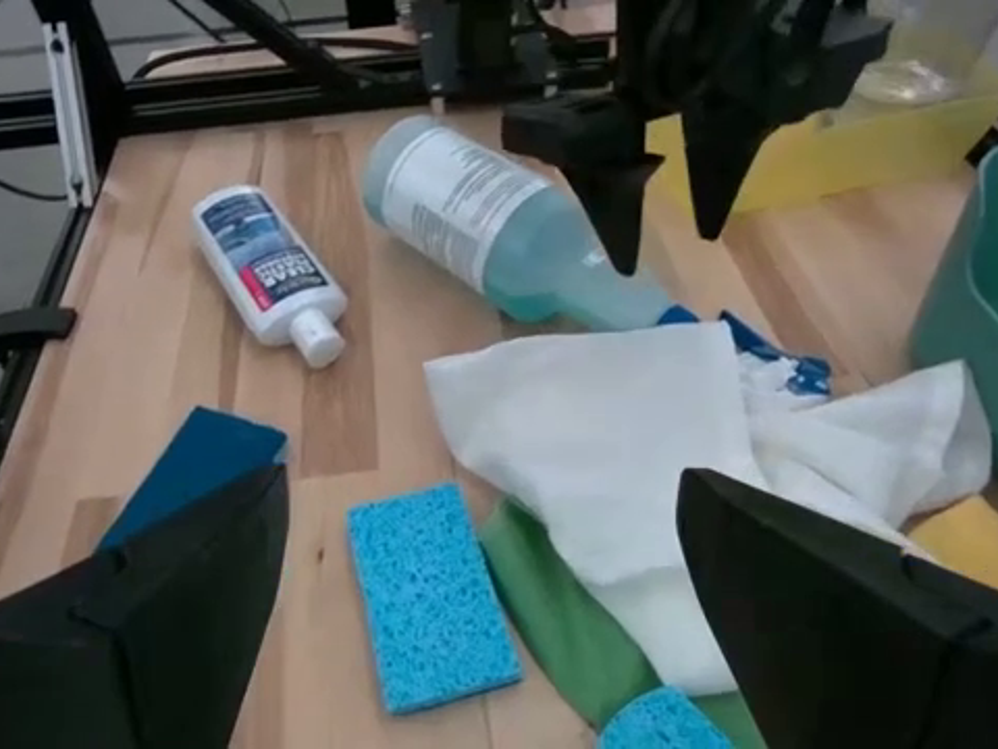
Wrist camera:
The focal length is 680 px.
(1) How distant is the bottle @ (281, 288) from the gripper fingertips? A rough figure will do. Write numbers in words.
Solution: Thirty-six centimetres
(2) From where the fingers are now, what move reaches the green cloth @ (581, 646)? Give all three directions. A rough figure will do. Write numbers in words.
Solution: Right by six centimetres, down by seventeen centimetres, forward by sixteen centimetres
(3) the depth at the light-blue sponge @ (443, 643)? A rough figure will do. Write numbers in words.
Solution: Thirty-one centimetres
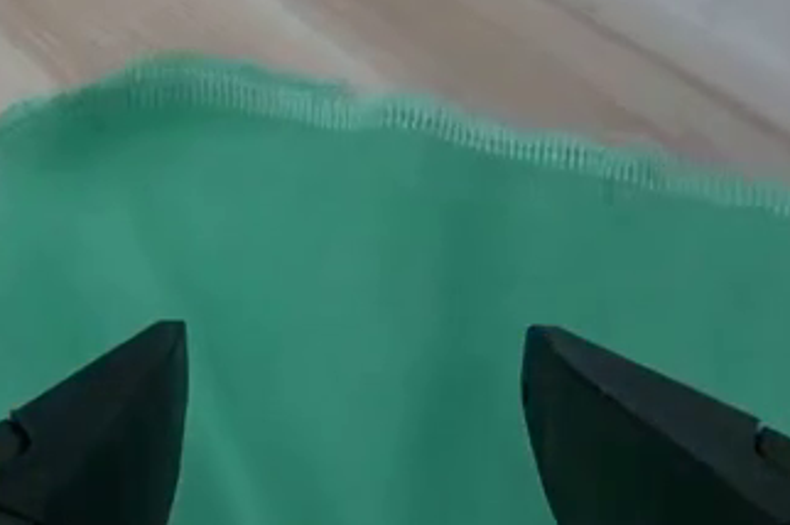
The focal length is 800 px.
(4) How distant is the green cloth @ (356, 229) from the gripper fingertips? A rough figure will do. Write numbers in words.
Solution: Five centimetres
